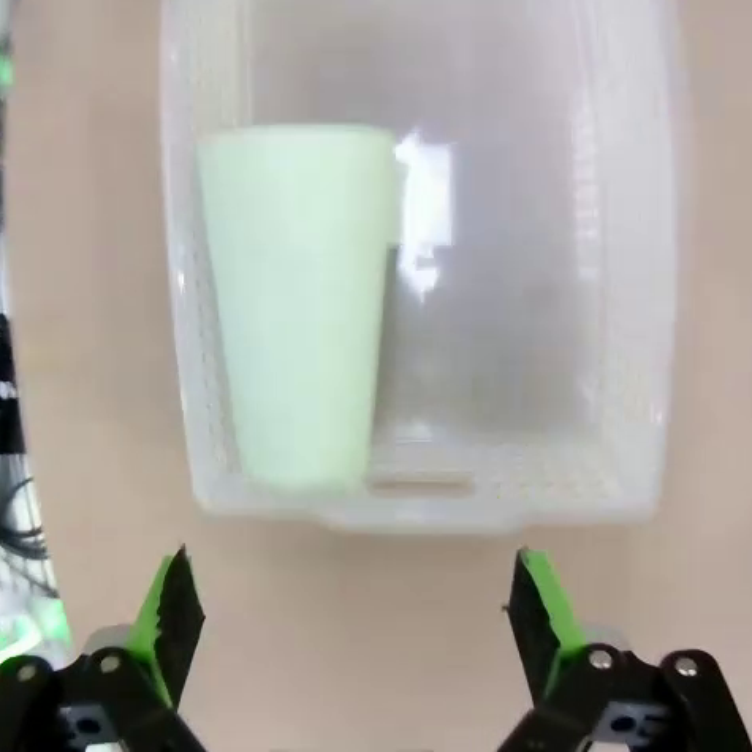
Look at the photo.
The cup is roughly 6.9cm across.
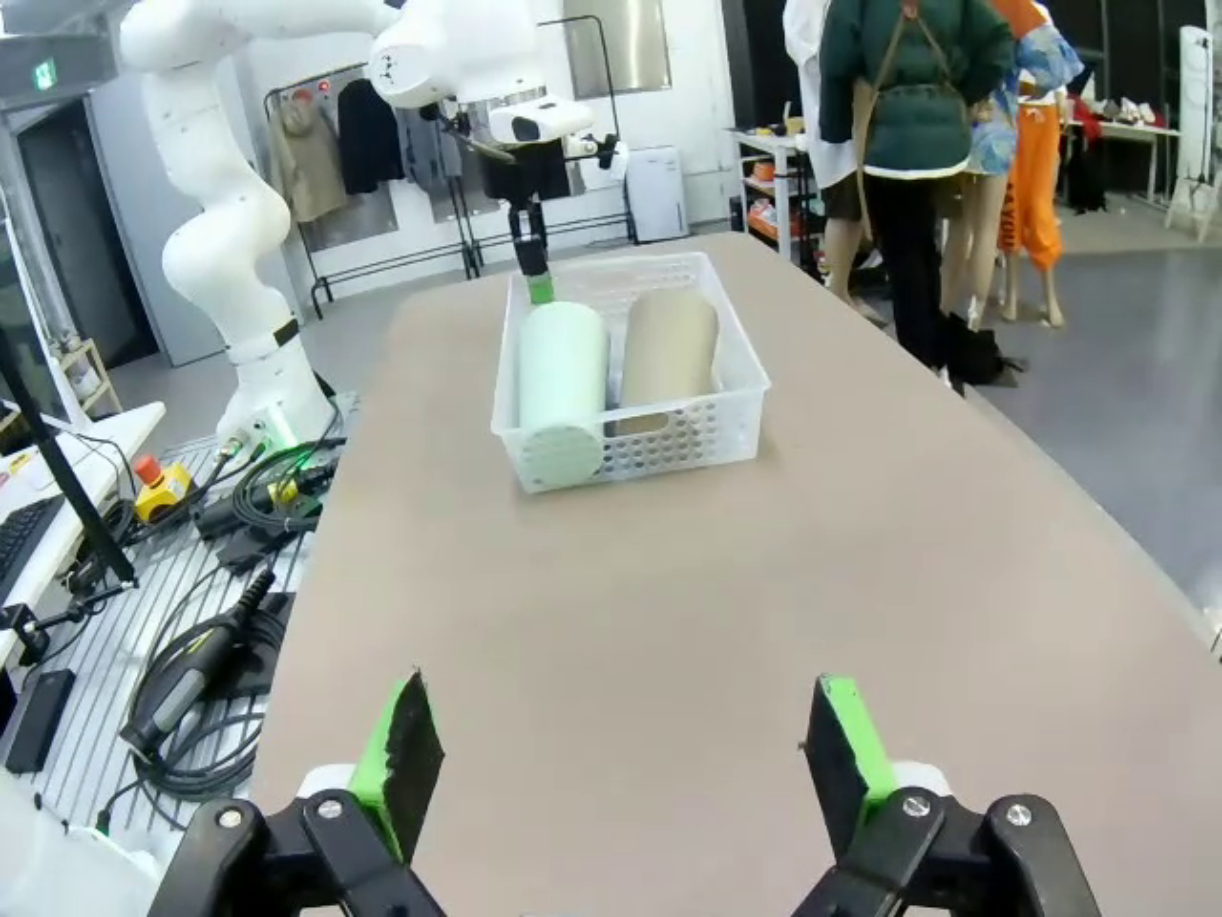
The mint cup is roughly 7.0cm across.
